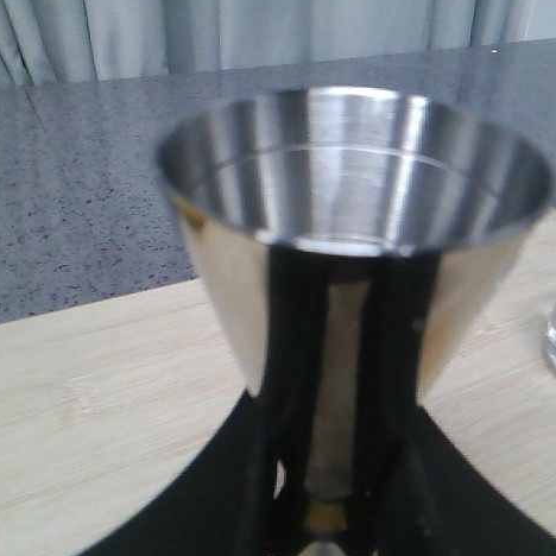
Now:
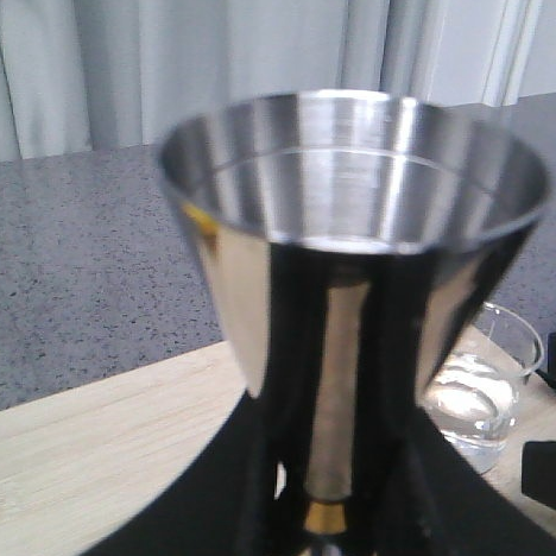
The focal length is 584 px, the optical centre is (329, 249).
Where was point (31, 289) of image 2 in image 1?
[107, 197]
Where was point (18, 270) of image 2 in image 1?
[94, 179]
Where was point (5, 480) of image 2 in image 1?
[77, 378]
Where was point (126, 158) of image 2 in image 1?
[204, 81]
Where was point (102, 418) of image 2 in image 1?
[186, 321]
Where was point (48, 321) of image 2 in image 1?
[125, 228]
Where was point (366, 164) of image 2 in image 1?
moved
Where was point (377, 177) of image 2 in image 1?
moved
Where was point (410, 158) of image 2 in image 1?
moved
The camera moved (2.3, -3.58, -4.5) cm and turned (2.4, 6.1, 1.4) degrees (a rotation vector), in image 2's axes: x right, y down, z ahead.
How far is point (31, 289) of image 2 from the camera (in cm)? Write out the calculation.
Match in image 1: (107, 197)
Lens distortion: small
Without the rotation = (107, 197) rotated by (-2.4, -6.1, -1.4) degrees = (32, 226)
Shift in y = 226 − 289 = -63 px
Pixels from centre = 226 − 249 = -23 px
Depth = (focal length × move down − pixels from centre × move ahead) / shift = (584 × (-3.58) − (-23) × (-4.5)) / (-63) = (-2090.72 − 103.5) / (-63) = -2194.22 / (-63) = 34.8 cm
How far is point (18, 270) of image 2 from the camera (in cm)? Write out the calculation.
Match in image 1: (94, 179)
Lens distortion: small
Without the rotation = (94, 179) rotated by (-2.4, -6.1, -1.4) degrees = (18, 208)
Shift in y = 208 − 270 = -62 px
Pixels from centre = 208 − 249 = -41 px
Depth = (focal length × move down − pixels from centre × move ahead) / shift = (584 × (-3.58) − (-41) × (-4.5)) / (-62) = (-2090.72 − 184.5) / (-62) = -2275.22 / (-62) = 36.7 cm
